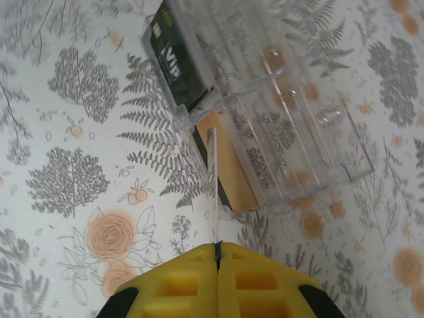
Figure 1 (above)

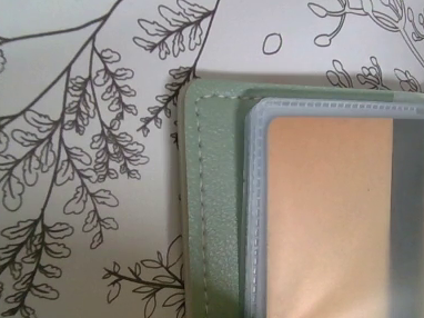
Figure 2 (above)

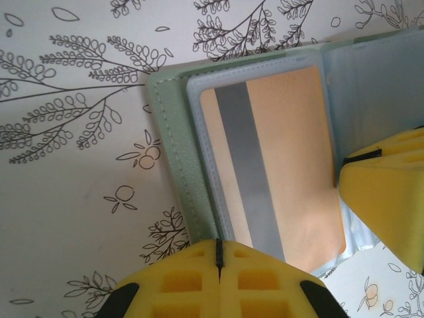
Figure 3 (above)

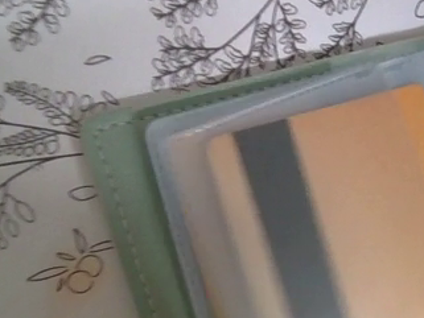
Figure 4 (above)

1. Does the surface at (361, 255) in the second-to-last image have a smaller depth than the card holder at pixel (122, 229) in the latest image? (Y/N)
N.
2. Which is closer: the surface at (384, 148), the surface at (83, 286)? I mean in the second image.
surface at (83, 286)
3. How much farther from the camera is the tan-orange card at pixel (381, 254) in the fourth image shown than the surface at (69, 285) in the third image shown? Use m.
0.027
